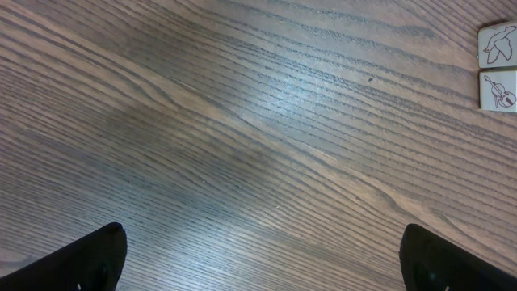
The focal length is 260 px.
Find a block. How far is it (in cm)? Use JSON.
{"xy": [498, 81], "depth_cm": 19.3}
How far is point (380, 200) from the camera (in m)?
0.221
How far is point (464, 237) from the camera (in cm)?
24.2
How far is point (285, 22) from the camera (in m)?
0.180
